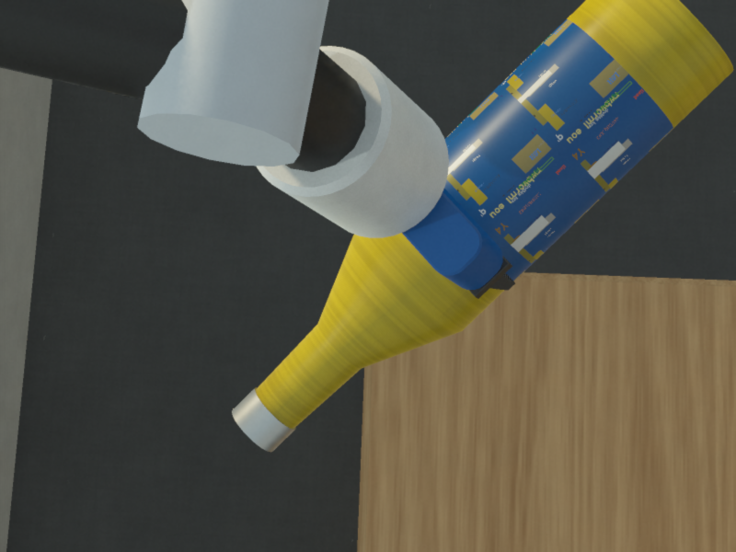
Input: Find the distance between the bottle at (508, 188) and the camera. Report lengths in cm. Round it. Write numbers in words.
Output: Seventy centimetres.
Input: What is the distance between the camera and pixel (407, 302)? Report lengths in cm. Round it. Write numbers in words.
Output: Seventy-one centimetres.
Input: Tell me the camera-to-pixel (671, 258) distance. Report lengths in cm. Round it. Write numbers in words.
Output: One hundred fifty-six centimetres.
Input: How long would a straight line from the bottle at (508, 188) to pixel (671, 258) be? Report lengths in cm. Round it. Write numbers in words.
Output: Ninety centimetres.
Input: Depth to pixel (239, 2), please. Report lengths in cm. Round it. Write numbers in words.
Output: Forty-eight centimetres.
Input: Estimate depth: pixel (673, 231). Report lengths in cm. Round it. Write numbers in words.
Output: One hundred fifty-six centimetres.
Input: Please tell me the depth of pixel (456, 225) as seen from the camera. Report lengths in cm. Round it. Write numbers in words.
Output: Sixty-two centimetres.
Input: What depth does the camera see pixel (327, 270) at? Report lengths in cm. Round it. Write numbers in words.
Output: One hundred fifty-six centimetres.
